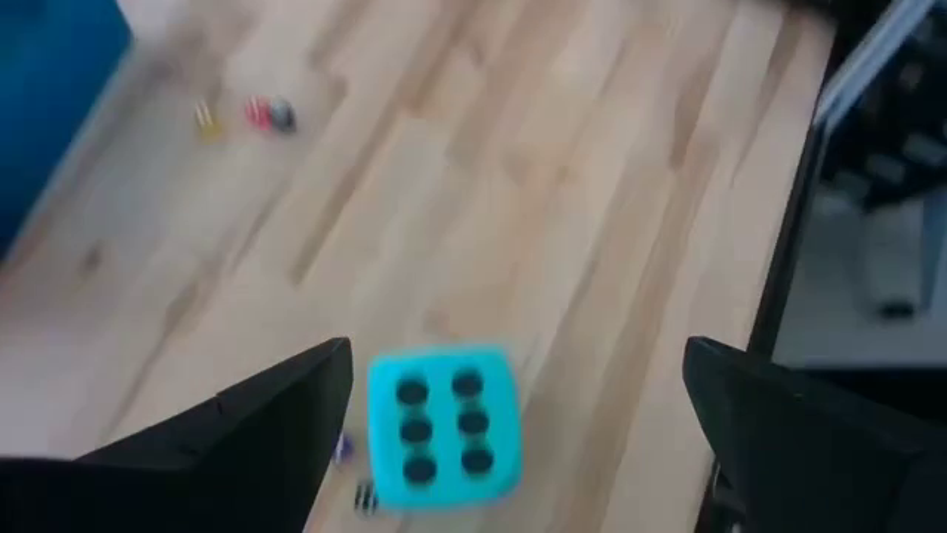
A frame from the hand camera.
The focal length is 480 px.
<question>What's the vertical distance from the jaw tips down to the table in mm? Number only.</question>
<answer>229</answer>
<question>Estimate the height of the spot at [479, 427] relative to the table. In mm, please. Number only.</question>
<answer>81</answer>
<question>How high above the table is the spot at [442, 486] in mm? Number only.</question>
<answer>81</answer>
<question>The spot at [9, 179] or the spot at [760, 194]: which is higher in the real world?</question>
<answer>spot at [9, 179]</answer>
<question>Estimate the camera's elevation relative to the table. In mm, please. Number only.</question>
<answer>338</answer>
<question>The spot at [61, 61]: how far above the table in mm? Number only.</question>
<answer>52</answer>
